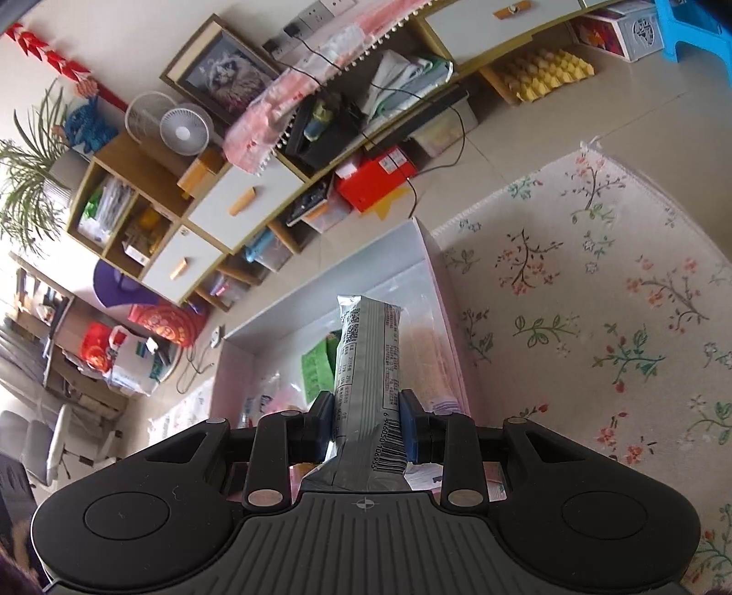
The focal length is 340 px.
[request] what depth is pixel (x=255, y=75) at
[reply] 0.853 m
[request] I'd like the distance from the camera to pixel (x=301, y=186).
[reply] 0.944 m
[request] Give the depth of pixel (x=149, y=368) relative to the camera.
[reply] 1.582 m
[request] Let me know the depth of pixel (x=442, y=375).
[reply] 0.209 m
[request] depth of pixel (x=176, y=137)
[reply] 0.852 m
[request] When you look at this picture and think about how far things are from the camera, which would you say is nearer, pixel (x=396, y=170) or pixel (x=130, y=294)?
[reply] pixel (x=396, y=170)
